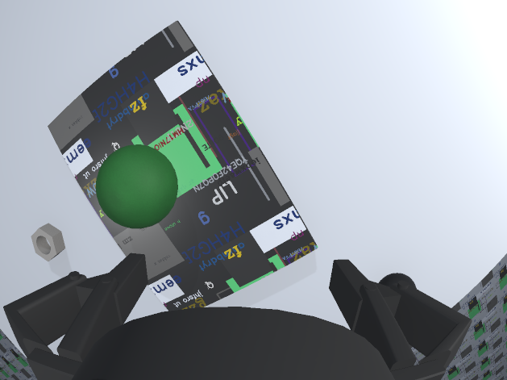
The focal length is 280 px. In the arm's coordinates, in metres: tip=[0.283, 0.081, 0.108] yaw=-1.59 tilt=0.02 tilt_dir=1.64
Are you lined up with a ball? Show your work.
Ball: pixel (136, 186)
Spot straight below the gripper: (243, 216)
Error right in the image: about -0.063 m
Error up in the image: about 0.033 m
Image right, in the arm's axes = (cos(yaw), sin(yaw)) = (cos(-1.59), sin(-1.59)) = (-0.019, -1.000)
Image up, in the arm's axes = (-sin(yaw), cos(yaw)) = (1.000, -0.019)
Move = error right * image right + error up * image up = -0.063 * (-0.019, -1.000) + 0.033 * (1.000, -0.019) = (0.034, 0.062) m
Goal = tip + move = (0.283, 0.081) + (0.034, 0.062) = (0.317, 0.143) m
Length of the move = sqrt(0.034^2 + 0.062^2) = 0.071 m
Lined up (within 0.02 m)? 0.071 >= 0.02, so no
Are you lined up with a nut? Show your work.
Nut: pixel (43, 244)
Spot straight below the gripper: (243, 216)
Error right in the image: about -0.210 m
Error up in the image: about -0.048 m
Image right, in the arm's axes = (cos(yaw), sin(yaw)) = (cos(-1.59), sin(-1.59)) = (-0.019, -1.000)
Image up, in the arm's axes = (-sin(yaw), cos(yaw)) = (1.000, -0.019)
Move = error right * image right + error up * image up = -0.210 * (-0.019, -1.000) + (-0.048) * (1.000, -0.019) = (-0.044, 0.211) m
Goal = tip + move = (0.283, 0.081) + (-0.044, 0.211) = (0.239, 0.292) m
Length of the move = sqrt((-0.044)^2 + 0.211^2) = 0.216 m
Lined up (within 0.02 m)? 0.216 >= 0.02, so no
